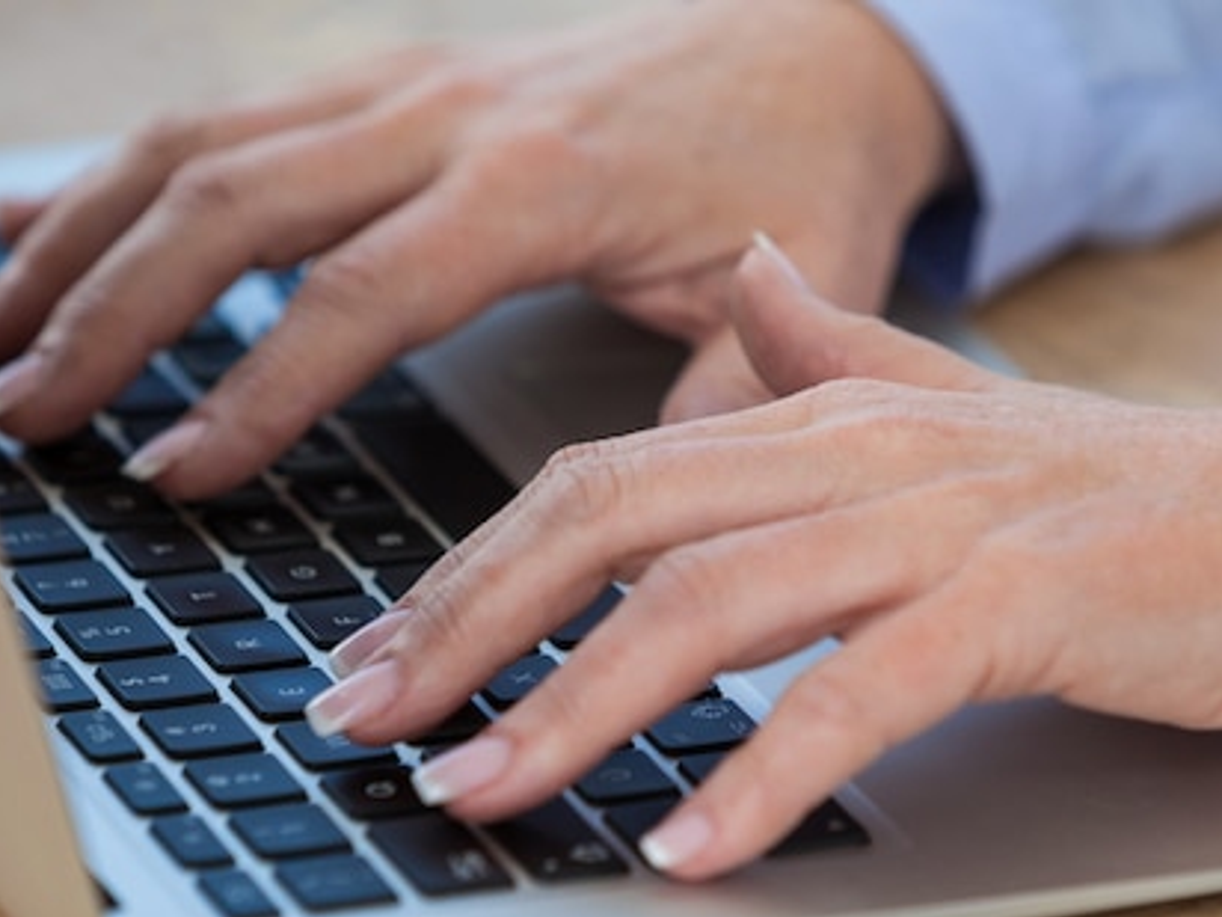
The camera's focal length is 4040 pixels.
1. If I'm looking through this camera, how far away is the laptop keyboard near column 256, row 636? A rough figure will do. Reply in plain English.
The camera sees the laptop keyboard near column 256, row 636 at a depth of 71cm.
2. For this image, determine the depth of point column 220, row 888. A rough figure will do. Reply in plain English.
The camera is separated from point column 220, row 888 by 62cm.
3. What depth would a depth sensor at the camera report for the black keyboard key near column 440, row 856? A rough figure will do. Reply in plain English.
The black keyboard key near column 440, row 856 lies at roughly 64cm from the camera.
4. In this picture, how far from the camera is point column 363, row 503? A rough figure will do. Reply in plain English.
The picture puts point column 363, row 503 at a depth of 78cm.
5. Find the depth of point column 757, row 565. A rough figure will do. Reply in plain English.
The camera depth at point column 757, row 565 is 66cm.
